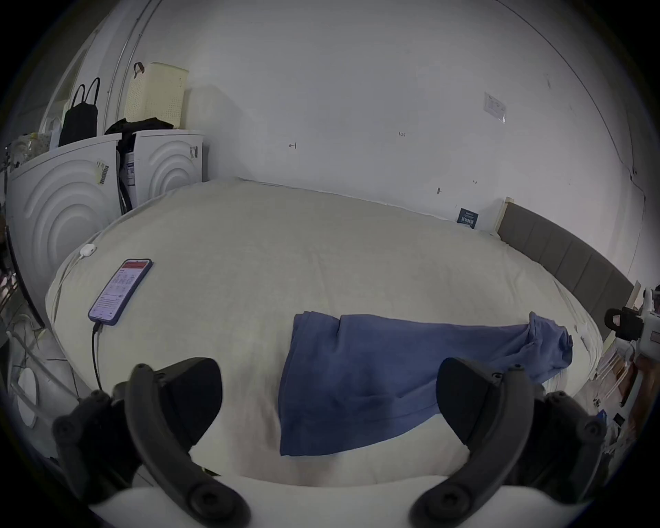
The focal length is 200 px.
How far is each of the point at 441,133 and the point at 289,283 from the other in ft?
4.327

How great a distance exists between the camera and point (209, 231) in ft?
1.377

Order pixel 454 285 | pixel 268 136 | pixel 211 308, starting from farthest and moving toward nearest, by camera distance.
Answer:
1. pixel 268 136
2. pixel 454 285
3. pixel 211 308

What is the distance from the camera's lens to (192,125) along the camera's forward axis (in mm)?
953

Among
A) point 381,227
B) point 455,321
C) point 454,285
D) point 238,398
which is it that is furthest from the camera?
point 381,227

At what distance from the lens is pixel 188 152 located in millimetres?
821

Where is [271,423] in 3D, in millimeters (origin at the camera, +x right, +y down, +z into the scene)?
(-56, 149, 139)

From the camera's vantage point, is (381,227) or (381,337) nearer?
(381,337)

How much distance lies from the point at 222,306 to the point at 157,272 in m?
0.172

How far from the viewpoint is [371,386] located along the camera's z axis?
0.609 feet

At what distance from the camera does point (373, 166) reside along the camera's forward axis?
3.577ft

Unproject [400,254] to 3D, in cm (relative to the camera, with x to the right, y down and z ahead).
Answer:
(18.3, -2.7, 48.9)

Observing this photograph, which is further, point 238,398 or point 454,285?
point 454,285

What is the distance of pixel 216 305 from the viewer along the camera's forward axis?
244mm

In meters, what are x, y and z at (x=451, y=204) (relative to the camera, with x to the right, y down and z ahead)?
(0.848, -0.424, 1.158)

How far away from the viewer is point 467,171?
1.025 m

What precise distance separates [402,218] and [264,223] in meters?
0.623

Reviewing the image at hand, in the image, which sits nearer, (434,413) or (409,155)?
(434,413)

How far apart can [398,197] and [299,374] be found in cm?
122.5

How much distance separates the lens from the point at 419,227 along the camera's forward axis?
768 millimetres

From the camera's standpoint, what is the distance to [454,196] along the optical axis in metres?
1.126

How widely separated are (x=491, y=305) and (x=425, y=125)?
1.134 meters

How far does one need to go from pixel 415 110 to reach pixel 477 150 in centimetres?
52.1
